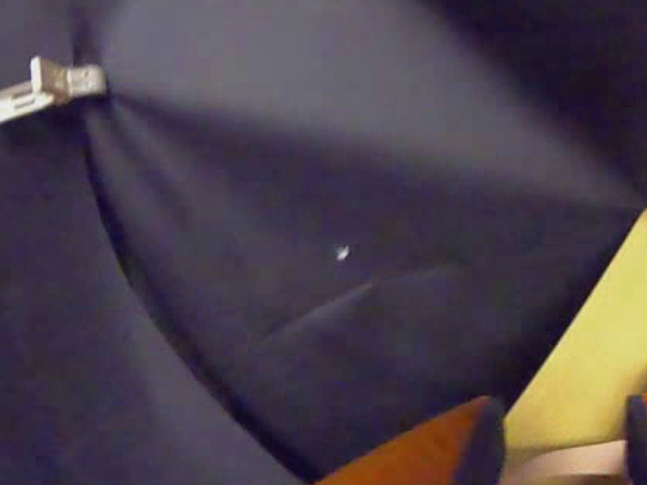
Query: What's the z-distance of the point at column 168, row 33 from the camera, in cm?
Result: 35.6
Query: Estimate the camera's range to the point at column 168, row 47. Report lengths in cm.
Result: 36.0
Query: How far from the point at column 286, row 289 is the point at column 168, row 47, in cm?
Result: 25.4
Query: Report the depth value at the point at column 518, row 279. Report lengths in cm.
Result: 47.4
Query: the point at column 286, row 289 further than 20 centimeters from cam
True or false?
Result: True.
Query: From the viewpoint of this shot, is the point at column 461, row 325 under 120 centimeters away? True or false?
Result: True.
